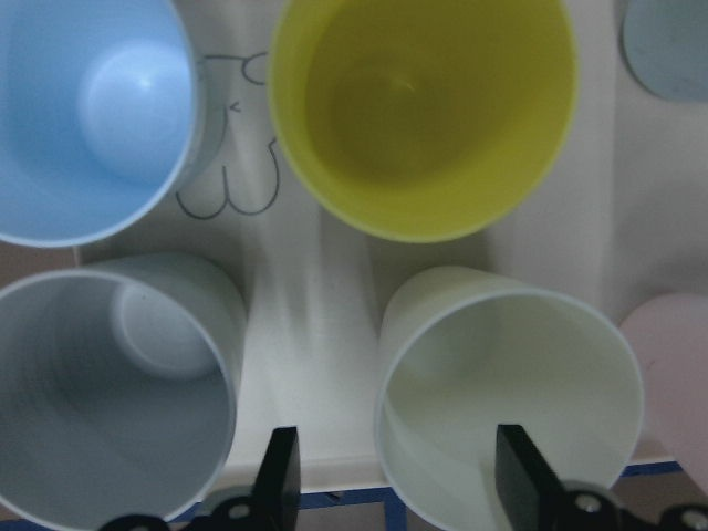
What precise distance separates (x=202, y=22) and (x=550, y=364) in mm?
182

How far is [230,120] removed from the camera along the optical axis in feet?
0.66

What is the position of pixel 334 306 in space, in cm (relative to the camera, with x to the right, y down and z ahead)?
(-1.0, 1.7, 22.0)

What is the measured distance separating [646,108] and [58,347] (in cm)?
24.2

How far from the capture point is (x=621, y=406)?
153 millimetres

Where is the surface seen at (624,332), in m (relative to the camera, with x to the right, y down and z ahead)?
(0.116, 0.028, 0.222)

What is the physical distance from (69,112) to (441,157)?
0.14 m

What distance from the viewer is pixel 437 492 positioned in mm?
160

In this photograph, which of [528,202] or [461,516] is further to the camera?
[528,202]

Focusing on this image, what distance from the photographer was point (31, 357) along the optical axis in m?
0.16

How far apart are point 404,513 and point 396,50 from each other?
206 mm

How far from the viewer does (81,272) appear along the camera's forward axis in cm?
13.0

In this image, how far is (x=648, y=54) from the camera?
18.8 centimetres

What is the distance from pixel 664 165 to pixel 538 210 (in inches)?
2.19

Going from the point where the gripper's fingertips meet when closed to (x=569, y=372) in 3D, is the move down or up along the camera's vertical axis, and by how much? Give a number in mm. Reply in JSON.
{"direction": "up", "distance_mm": 22}

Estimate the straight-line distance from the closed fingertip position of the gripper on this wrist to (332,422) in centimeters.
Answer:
7.5

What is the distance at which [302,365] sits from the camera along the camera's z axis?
0.22 m

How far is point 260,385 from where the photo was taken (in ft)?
0.74

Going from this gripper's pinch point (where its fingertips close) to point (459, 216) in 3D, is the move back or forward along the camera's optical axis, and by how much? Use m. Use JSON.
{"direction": "back", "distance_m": 0.018}

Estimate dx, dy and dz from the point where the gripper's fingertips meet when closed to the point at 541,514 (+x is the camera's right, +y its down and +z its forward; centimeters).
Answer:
(2.9, -0.2, -4.5)

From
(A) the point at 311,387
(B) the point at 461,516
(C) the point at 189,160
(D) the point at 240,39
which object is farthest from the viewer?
(A) the point at 311,387

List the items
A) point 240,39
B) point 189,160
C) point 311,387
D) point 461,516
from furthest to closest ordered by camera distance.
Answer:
point 311,387 → point 240,39 → point 461,516 → point 189,160

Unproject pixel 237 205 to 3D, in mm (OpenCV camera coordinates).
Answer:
(-49, -25, 209)

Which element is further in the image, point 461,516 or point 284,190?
point 284,190

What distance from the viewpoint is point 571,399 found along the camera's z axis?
0.17 m

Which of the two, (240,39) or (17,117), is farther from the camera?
(240,39)

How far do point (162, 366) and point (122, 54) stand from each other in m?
0.13
